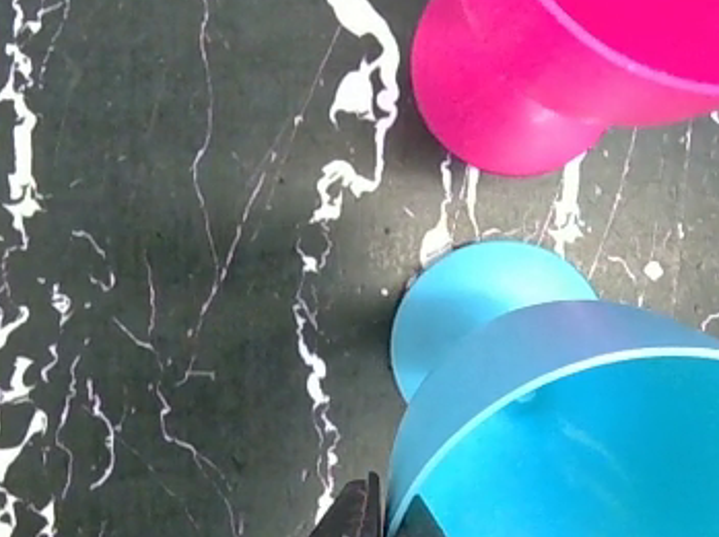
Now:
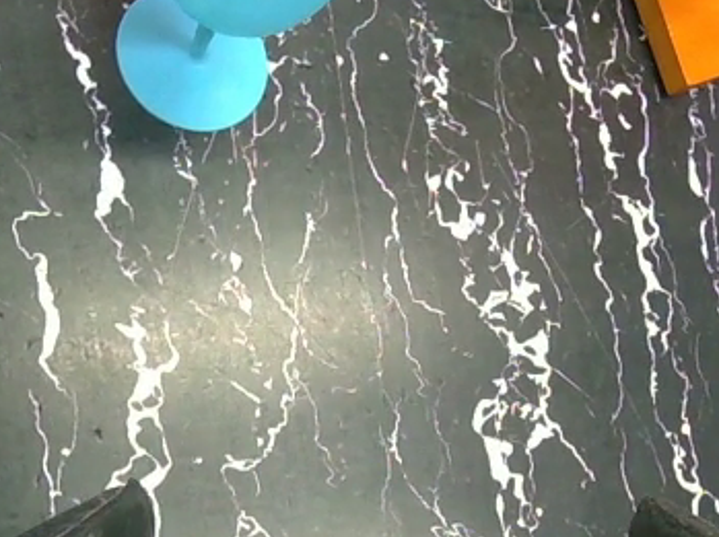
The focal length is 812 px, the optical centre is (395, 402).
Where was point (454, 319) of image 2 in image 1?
out of view
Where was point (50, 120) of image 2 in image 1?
[265, 444]
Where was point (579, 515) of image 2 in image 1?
out of view
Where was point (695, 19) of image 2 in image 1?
out of view
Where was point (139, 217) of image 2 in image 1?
out of view
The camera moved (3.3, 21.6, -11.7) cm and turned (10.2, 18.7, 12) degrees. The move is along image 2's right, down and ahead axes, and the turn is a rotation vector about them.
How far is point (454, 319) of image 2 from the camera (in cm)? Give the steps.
Match in image 1: out of view, so can't triangulate
Depth by eye ≈ 45.6 cm
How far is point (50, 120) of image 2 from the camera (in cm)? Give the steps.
Match in image 1: (265, 444)
Lens distortion: small
With the camera's turn undone = (265, 444) rotated by (-10.2, -18.7, -12) degrees = (-10, 667)
Shift in y = 667 − 120 = 547 px
Pixels from centre = 667 − 402 = 265 px
Depth = (focal length × move down − pixels from centre × move ahead) ÷ shift = (812 × 21.6 − 265 × (-11.7)) ÷ 547 = (17539.2 − (-3100.5)) ÷ 547 = 20639.7 ÷ 547 = 37.7 cm
